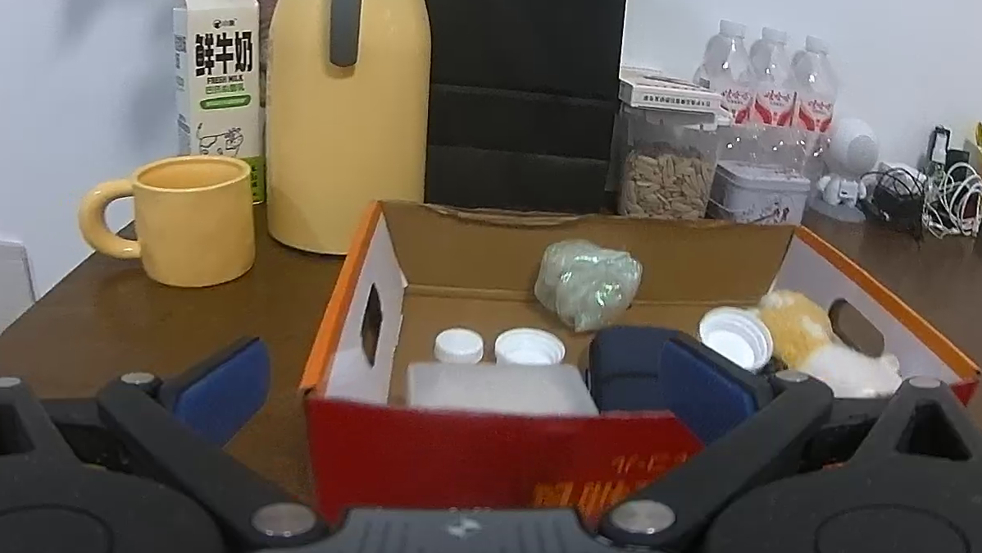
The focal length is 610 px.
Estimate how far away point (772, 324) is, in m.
0.31
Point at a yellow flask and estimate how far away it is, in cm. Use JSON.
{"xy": [345, 100], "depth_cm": 45.7}
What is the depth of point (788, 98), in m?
0.68
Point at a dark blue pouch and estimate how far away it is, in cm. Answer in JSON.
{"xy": [620, 358], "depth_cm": 32.4}
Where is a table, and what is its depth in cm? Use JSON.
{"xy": [59, 314], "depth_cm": 35.6}
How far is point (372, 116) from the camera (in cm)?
47.0
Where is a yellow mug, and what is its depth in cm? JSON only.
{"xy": [195, 220], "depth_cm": 40.7}
